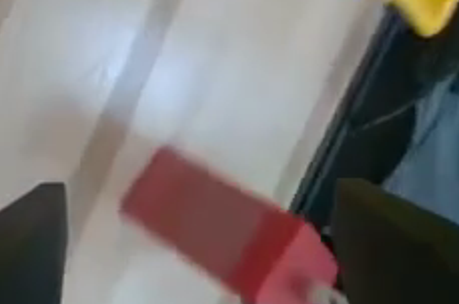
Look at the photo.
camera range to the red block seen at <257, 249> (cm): 18
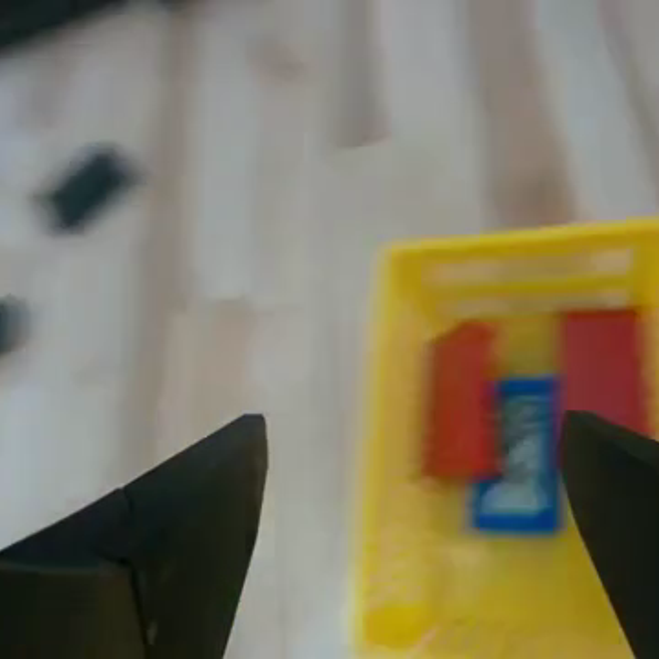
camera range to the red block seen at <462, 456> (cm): 22
